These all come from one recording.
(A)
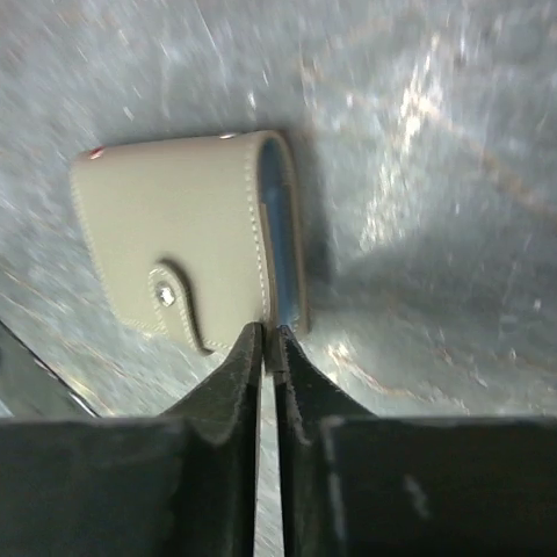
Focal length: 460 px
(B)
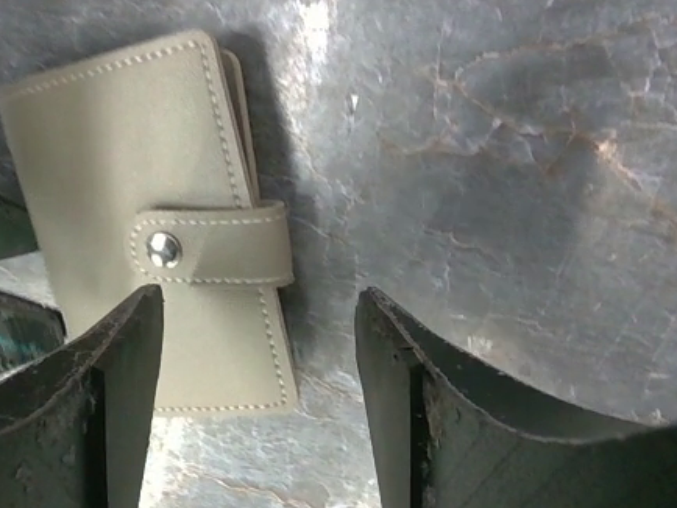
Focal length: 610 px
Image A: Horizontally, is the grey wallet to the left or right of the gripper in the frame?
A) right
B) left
B
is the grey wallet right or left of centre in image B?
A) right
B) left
B
